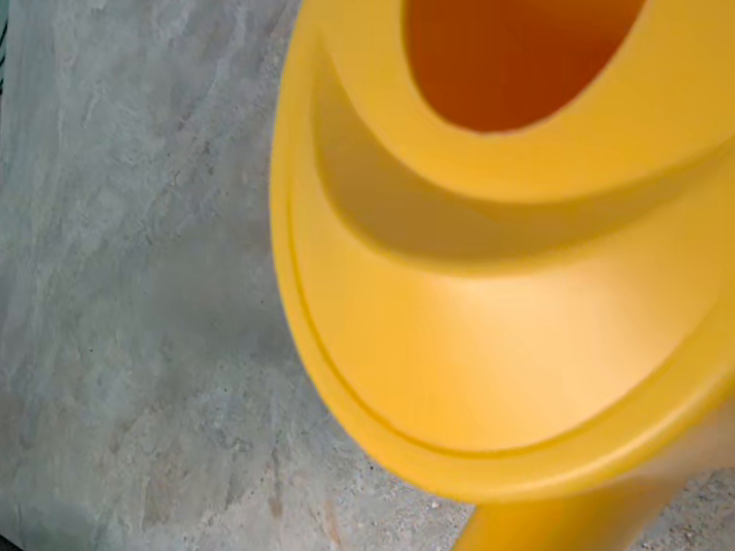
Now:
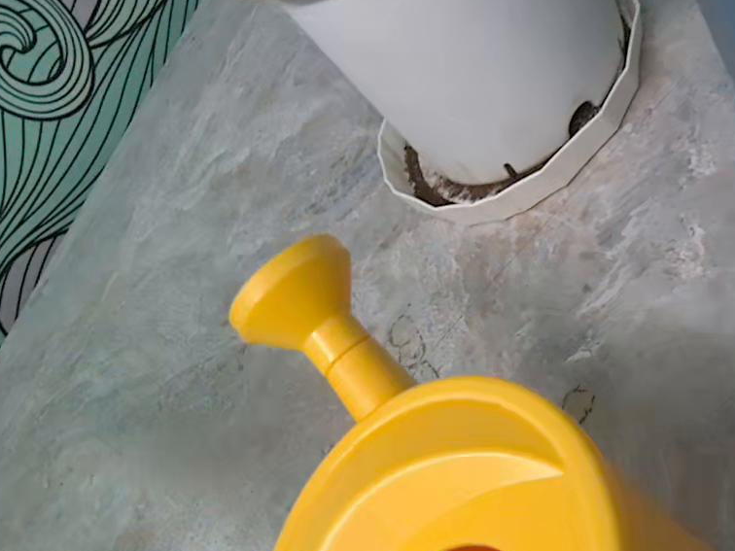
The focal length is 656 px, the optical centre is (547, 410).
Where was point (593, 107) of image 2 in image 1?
out of view
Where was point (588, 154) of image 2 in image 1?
out of view
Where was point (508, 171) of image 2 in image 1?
out of view
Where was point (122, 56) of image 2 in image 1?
out of view
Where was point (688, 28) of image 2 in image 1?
out of view
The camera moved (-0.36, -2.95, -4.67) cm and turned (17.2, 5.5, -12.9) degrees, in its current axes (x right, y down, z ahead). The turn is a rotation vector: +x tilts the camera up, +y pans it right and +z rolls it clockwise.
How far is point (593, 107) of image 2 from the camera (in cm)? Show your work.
Match in image 1: out of view, so can't triangulate
Estimated depth ≈ 30.3 cm
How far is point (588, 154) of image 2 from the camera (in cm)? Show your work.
Match in image 1: out of view, so can't triangulate
Estimated depth ≈ 29.2 cm
